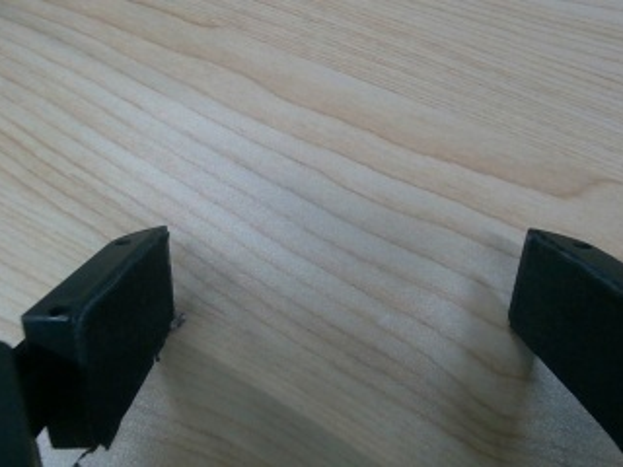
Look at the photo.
| camera-to-surface at (435,440) distance | 9.1 cm. |
| the surface at (483,444) camera distance | 9.1 cm. |
| the surface at (312,290) observed depth | 10.6 cm. |
